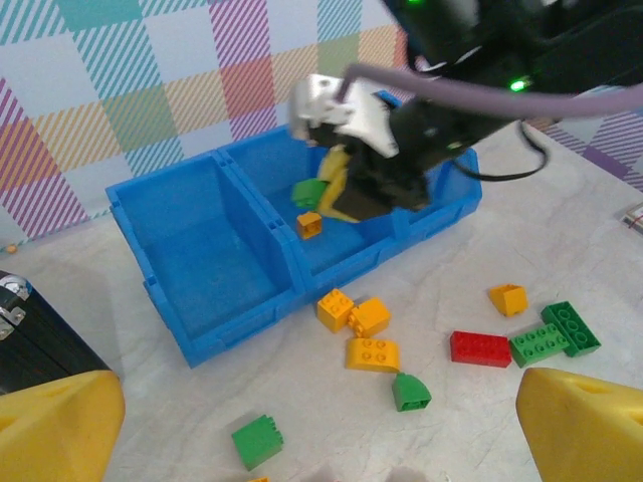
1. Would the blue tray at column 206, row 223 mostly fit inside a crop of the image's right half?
No
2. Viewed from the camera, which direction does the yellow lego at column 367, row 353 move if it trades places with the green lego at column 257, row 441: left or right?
Left
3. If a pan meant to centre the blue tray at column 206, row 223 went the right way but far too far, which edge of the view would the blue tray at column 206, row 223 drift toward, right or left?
Right
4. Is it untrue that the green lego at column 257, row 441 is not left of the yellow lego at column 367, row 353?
Yes
